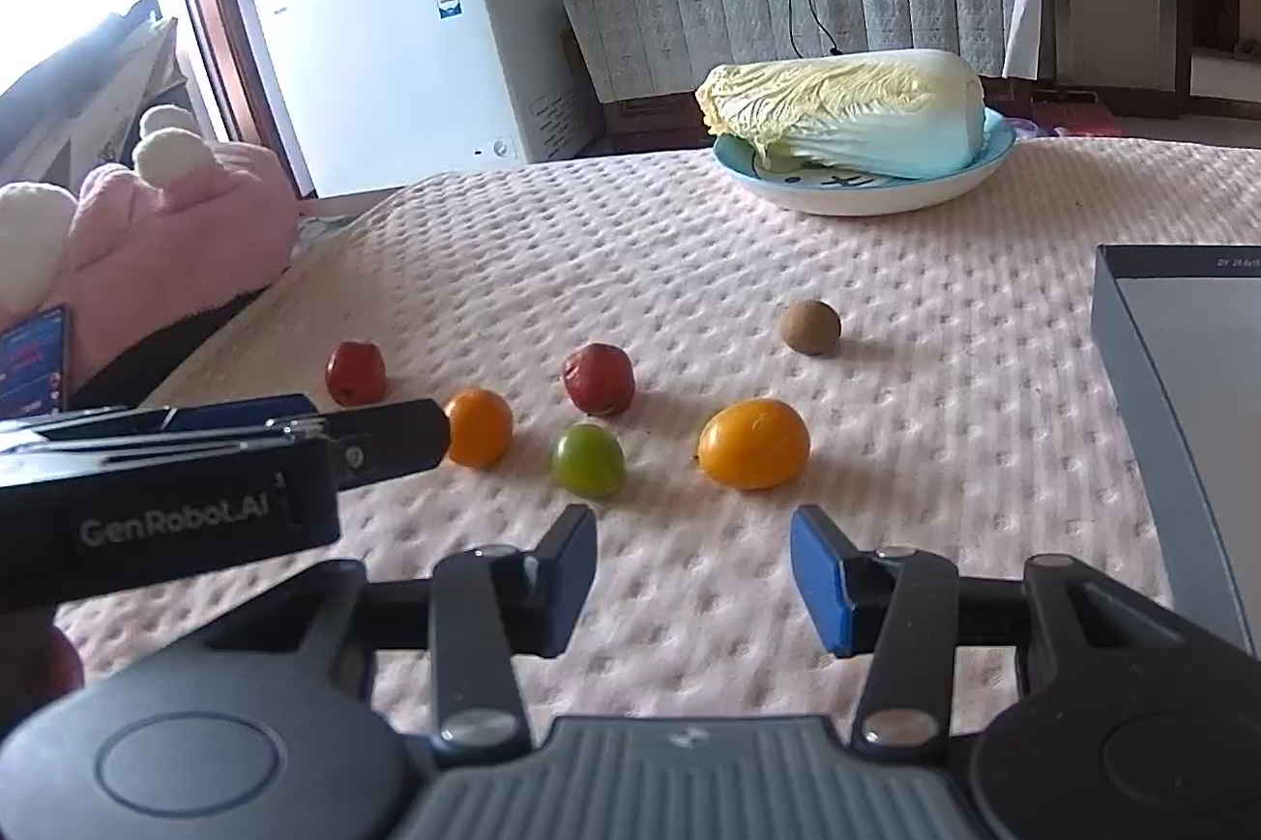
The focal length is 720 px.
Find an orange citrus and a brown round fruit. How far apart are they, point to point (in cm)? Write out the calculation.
Orange citrus: pixel (479, 417), depth: about 28.1 cm
Brown round fruit: pixel (812, 330), depth: about 30.7 cm
Gap across the image: about 14.3 cm
Depth gap = 30.7 - 28.1 = 2.6 cm
Distance = sqrt(gap across the image^2 + depth gap^2) = sqrt(14.3^2 + 2.6^2) = 14.5 cm
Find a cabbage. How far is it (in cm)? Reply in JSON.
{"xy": [903, 111], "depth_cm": 40.1}
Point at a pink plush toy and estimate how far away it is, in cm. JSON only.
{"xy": [161, 242], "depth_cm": 39.7}
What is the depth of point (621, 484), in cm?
25.9
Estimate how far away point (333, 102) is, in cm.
186.0
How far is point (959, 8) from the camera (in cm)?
146.5
